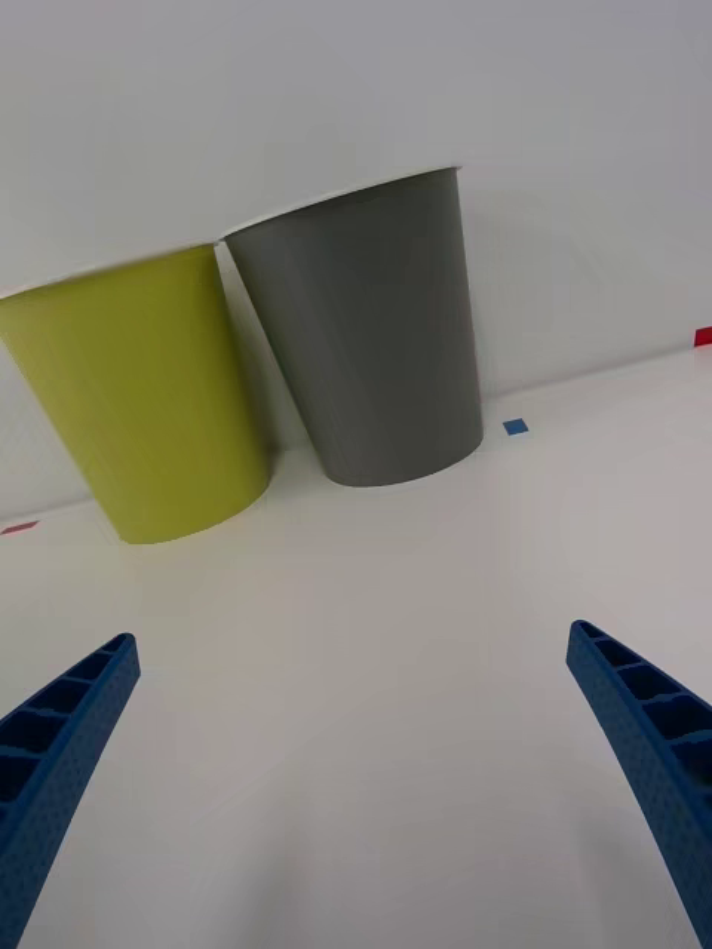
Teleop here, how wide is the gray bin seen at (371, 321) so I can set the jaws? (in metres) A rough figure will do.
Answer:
0.16
